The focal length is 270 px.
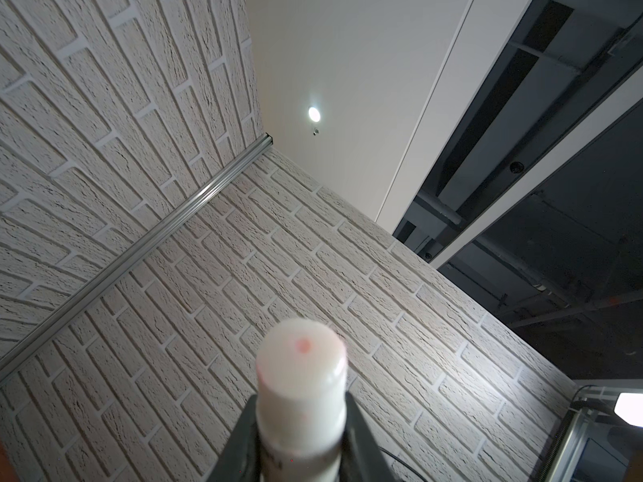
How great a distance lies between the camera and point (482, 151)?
1918 millimetres

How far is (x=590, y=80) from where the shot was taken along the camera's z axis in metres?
1.45

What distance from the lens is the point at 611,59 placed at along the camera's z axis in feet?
4.40

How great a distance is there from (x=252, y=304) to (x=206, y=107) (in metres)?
0.45

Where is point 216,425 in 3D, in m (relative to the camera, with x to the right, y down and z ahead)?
(-0.225, 0.369, 0.550)

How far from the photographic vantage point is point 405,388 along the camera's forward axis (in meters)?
0.60

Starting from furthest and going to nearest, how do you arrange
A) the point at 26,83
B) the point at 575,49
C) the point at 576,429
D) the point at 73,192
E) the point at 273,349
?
the point at 575,49 → the point at 576,429 → the point at 73,192 → the point at 26,83 → the point at 273,349

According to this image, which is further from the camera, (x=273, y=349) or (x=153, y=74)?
(x=153, y=74)

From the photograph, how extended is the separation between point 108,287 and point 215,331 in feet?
1.01

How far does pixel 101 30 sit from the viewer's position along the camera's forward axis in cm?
40.2

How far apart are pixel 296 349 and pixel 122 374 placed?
73.0cm

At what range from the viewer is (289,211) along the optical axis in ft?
2.49

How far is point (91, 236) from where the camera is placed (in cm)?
57.6

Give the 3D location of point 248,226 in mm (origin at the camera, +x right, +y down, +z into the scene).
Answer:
(-206, -36, 738)

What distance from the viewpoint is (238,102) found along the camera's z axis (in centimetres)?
69.5

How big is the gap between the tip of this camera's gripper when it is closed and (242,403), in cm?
57.5

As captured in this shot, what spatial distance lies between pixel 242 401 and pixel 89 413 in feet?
1.11

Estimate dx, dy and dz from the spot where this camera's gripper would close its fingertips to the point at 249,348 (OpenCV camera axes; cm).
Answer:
(-16.1, 18.1, 51.9)

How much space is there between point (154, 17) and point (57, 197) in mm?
355

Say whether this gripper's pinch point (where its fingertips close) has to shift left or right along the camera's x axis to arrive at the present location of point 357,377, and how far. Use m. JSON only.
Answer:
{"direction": "right", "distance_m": 0.084}

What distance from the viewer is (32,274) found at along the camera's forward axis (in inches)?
20.36

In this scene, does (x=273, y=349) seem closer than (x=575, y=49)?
Yes

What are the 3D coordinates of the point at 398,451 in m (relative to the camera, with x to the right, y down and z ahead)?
(0.154, 0.403, 0.555)

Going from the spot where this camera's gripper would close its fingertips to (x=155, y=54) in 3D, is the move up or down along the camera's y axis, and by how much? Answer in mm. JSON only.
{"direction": "up", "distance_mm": 370}

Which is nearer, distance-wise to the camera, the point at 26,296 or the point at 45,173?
the point at 45,173

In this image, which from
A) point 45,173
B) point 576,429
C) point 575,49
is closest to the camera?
point 45,173

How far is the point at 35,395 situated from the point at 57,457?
140mm
